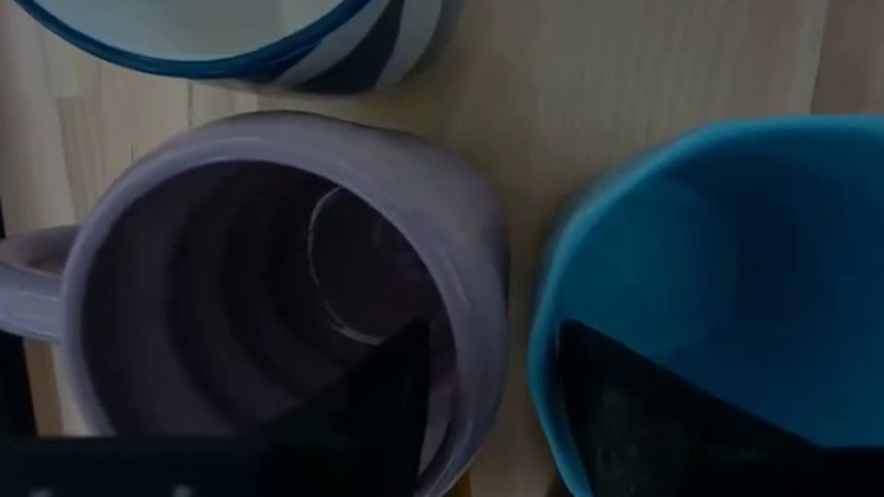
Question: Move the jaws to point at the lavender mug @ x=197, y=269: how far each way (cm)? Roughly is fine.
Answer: Go 7 cm to the left and 2 cm up.

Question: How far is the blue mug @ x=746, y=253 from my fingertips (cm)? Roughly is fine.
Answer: roughly 11 cm

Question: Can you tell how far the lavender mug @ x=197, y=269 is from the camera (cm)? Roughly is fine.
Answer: The lavender mug @ x=197, y=269 sits about 11 cm away.

